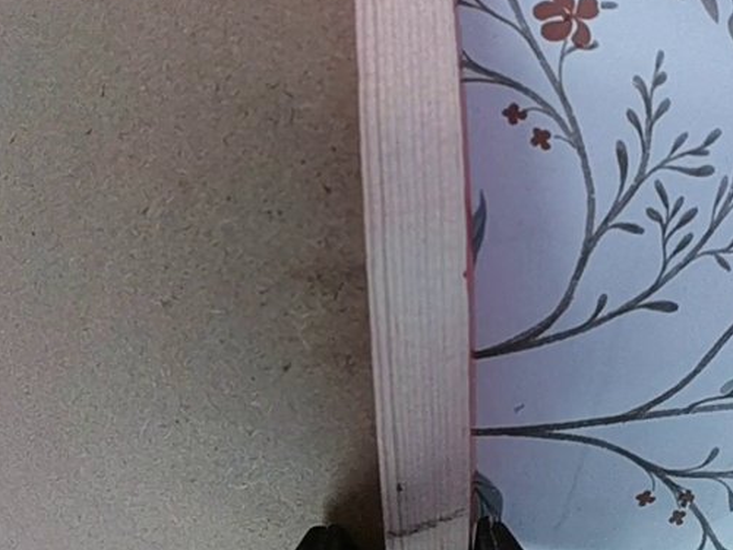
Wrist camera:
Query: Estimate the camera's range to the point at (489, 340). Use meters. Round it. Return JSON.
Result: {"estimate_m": 0.09}
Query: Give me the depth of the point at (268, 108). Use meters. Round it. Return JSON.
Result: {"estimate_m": 0.09}
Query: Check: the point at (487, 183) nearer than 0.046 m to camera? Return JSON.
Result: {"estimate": false}
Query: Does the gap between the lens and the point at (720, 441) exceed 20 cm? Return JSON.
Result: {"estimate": false}
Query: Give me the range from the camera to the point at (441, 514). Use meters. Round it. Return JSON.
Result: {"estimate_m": 0.08}
